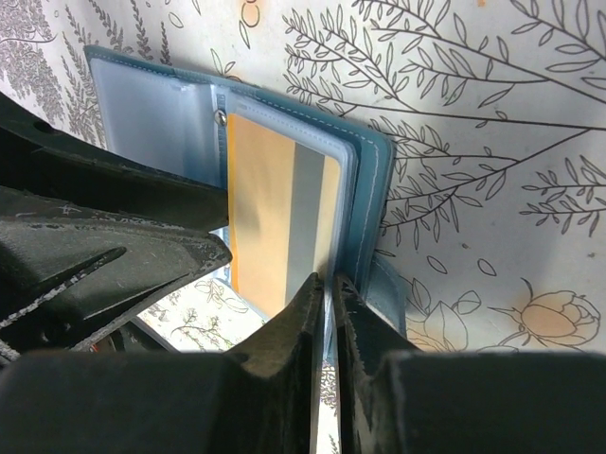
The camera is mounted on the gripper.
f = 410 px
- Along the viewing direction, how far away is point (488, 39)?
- 3.6 in.
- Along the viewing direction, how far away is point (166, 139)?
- 6.9 in.
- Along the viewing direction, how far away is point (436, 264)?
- 4.8 in.
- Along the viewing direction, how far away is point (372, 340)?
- 3.3 in.
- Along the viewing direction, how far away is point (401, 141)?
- 4.6 in.
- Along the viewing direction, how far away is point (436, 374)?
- 1.3 in.
